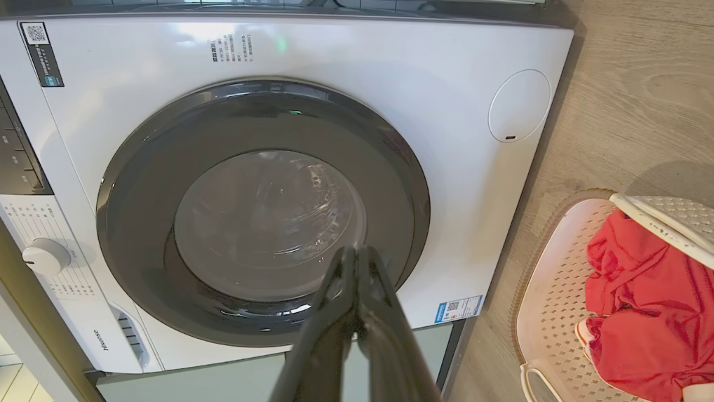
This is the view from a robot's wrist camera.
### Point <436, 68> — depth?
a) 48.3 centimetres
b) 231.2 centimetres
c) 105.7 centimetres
a

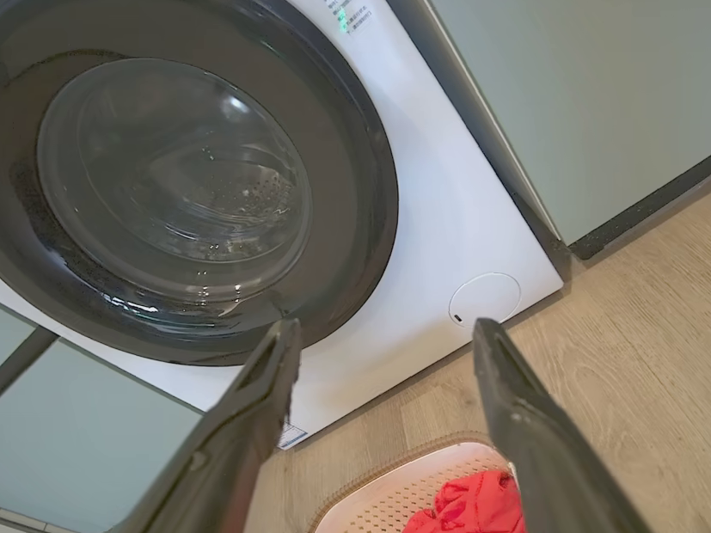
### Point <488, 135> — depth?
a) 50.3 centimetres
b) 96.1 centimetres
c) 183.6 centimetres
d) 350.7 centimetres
a

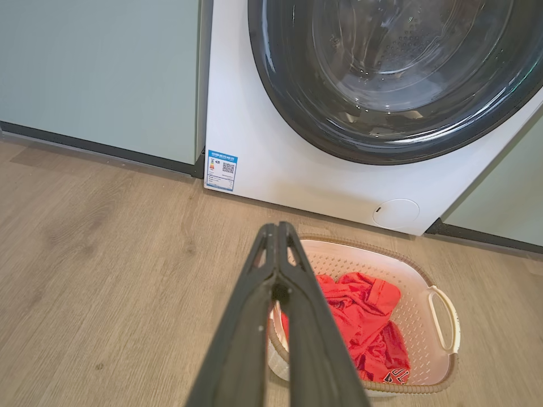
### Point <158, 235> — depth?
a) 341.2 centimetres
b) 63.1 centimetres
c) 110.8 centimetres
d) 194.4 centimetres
b

